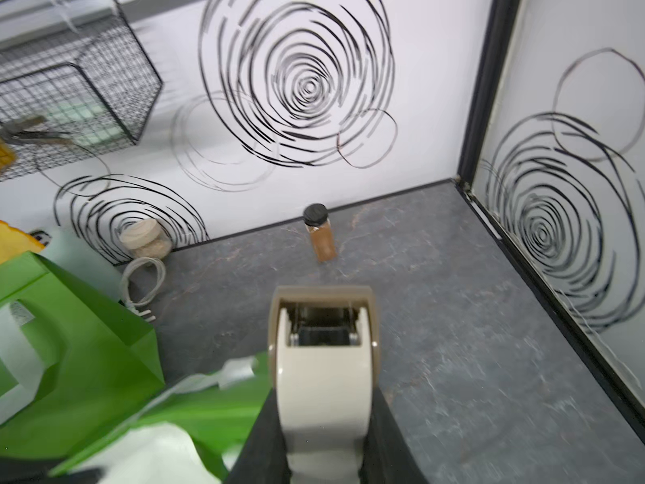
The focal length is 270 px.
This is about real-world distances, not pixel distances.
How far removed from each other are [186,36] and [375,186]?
0.42m

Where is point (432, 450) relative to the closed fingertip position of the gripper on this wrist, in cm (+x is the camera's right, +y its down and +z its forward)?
(13.0, 17.9, 22.4)

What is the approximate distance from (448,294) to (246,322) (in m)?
0.34

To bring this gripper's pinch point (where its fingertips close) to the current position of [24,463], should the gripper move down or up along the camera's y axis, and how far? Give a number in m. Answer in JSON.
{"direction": "down", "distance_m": 0.067}

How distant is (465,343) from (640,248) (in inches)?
8.61

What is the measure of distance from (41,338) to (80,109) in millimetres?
259

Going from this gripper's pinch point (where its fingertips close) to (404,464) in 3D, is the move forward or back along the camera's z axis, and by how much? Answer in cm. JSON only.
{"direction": "back", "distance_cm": 3.5}

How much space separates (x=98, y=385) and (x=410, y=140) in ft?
2.10

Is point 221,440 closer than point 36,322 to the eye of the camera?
Yes

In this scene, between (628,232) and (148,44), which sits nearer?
(628,232)

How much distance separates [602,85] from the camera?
1.029 ft

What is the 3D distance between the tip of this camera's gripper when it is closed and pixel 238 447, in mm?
114

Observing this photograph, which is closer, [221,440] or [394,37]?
[221,440]

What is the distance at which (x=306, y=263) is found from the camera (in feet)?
1.76

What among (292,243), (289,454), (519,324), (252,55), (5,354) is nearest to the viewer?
(289,454)

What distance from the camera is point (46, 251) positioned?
1.455ft

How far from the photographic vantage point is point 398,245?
1.702ft

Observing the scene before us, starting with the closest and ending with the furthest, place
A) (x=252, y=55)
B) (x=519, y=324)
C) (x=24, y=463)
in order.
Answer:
1. (x=24, y=463)
2. (x=519, y=324)
3. (x=252, y=55)

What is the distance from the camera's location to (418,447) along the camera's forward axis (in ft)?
1.06

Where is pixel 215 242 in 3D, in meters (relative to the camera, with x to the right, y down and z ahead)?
(-0.247, 0.000, 0.627)

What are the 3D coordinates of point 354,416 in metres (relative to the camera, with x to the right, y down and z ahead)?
(0.008, 0.042, 0.070)

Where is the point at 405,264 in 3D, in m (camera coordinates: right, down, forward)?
(0.150, 0.037, 0.488)

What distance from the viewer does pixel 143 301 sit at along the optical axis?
0.53 metres

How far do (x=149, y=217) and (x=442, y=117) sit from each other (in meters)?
0.66

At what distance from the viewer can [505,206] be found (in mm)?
531

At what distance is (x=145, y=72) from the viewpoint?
0.40m

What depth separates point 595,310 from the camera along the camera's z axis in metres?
0.38
